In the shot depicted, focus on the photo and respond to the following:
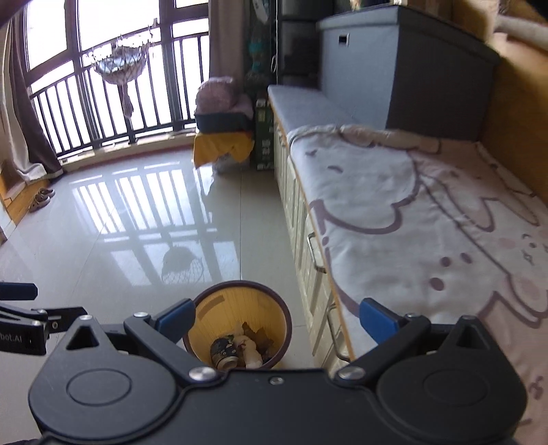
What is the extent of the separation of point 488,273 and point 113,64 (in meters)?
1.610

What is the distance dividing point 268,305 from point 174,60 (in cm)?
186.8

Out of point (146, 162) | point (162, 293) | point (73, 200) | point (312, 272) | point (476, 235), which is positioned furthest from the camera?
point (146, 162)

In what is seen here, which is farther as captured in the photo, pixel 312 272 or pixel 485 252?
pixel 312 272

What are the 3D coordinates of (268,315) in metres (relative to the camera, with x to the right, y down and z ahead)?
(-0.032, 0.207, 0.661)

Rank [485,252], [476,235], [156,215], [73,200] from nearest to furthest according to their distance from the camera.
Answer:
1. [485,252]
2. [476,235]
3. [156,215]
4. [73,200]

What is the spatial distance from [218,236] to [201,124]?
67.1 centimetres

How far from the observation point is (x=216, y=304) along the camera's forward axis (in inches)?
24.88

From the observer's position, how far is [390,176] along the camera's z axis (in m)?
0.426

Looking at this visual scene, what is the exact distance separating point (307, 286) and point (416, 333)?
0.620m

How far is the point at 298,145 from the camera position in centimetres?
50.3

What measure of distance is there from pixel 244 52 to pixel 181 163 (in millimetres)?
902

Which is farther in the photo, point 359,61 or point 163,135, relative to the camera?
point 163,135

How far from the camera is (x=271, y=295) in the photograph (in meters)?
0.596

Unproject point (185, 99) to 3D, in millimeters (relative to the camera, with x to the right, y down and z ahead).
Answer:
(-744, -1090, 1690)

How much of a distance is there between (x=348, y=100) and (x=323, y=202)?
57.9cm

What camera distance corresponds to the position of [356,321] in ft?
0.768

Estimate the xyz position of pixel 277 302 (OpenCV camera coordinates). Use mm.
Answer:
(-5, 151, 581)

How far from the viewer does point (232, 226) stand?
1177 millimetres

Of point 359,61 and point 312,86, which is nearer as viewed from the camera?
point 359,61

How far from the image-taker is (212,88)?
46.48 inches

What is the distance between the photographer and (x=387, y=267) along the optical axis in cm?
27.3

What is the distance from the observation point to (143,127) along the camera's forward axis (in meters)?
1.771
